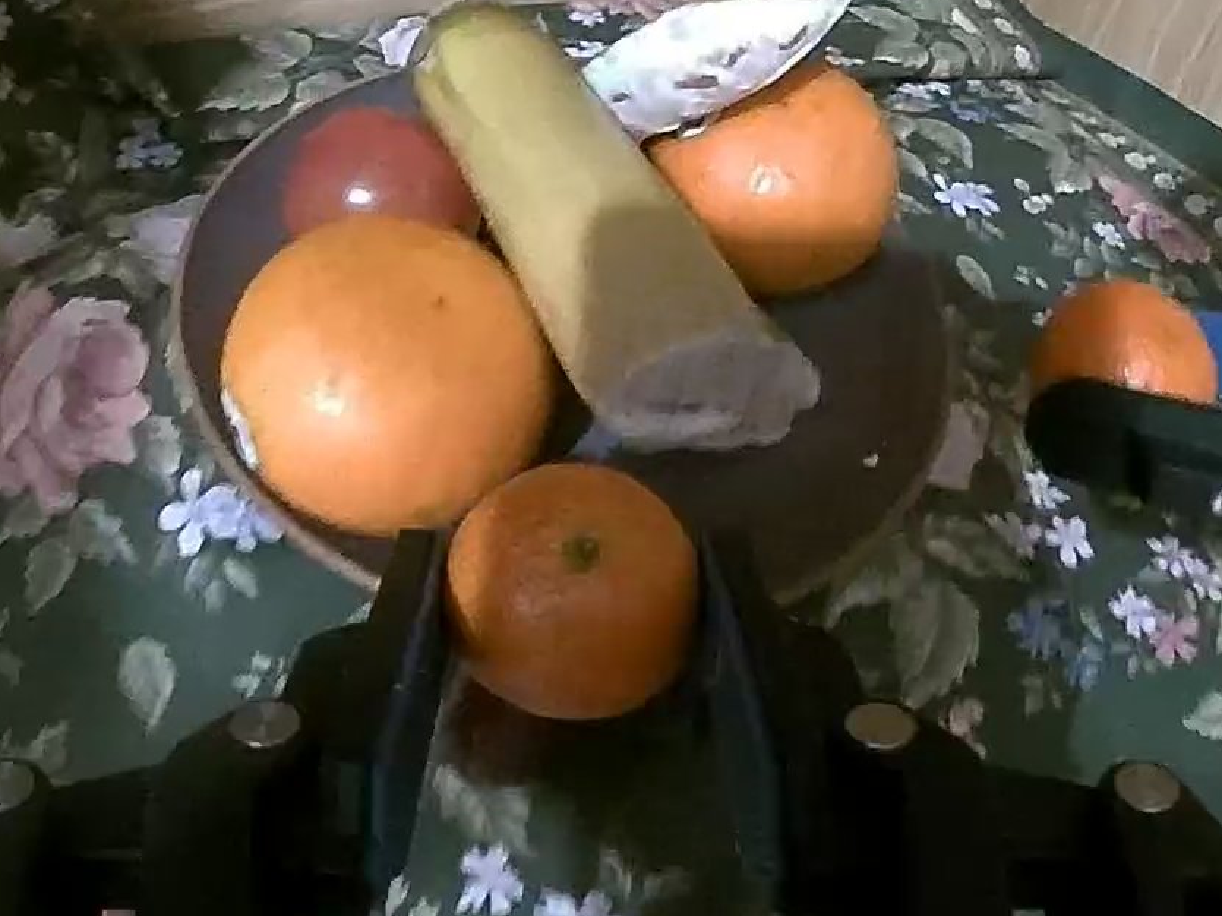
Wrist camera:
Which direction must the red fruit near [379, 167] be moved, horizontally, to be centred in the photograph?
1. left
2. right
2
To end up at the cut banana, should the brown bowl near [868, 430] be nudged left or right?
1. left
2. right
1
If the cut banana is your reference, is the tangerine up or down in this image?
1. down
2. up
1
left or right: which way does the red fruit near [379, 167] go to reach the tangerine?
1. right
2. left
1
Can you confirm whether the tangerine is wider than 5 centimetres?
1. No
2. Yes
1
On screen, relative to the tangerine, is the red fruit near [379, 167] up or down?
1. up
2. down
1
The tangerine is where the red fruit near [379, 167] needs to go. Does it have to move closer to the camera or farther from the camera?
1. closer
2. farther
1
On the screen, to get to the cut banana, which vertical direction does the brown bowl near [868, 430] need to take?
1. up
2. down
1
